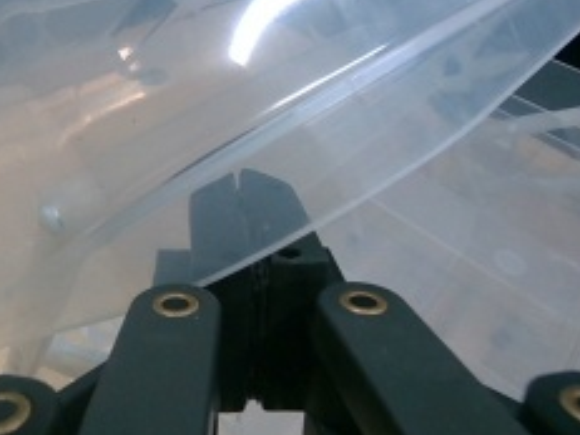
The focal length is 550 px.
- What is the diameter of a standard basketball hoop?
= A standard basketball hoop is 18 inches (about 46 cm) across.
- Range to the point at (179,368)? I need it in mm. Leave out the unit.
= 64
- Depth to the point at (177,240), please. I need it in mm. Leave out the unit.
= 97
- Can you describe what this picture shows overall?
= A dark gripper with brass-coloured rings at its joints reaches in from the bottom of the picture. Its tips are behind or against a clear, shiny sheet of plastic that fills much of the upper part. The background is pale and blurry, with some darker shapes at the right edge.
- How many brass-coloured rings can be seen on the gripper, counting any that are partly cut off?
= There are four brass-coloured rings in view.
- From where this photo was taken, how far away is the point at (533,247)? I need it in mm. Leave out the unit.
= 478
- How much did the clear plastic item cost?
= Can't tell from the photo.
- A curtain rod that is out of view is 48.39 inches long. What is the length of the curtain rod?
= The curtain rod is 48.39 inches long.
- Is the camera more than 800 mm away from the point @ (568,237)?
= nope
